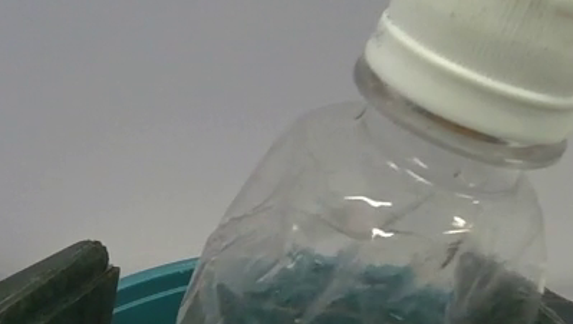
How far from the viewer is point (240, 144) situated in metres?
0.472

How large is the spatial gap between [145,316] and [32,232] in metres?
0.349

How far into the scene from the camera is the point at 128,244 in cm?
54.7

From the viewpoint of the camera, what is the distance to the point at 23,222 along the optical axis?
1.760 ft

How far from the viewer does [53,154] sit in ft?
1.600

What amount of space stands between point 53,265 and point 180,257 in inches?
17.33

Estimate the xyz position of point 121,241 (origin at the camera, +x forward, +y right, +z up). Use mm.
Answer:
(546, -145, -70)

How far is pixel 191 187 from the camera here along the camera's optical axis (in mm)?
501

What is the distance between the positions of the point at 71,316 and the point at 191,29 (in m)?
0.317

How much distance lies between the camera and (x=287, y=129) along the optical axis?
1.507ft

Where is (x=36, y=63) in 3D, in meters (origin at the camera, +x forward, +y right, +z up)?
(0.438, -0.174, 0.068)

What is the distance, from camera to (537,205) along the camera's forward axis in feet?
1.574

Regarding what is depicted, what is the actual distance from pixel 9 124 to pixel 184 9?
0.172m

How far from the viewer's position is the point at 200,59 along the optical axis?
428 millimetres

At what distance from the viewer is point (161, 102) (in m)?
0.452

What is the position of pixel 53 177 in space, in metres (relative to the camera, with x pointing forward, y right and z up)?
(0.504, -0.187, -0.012)
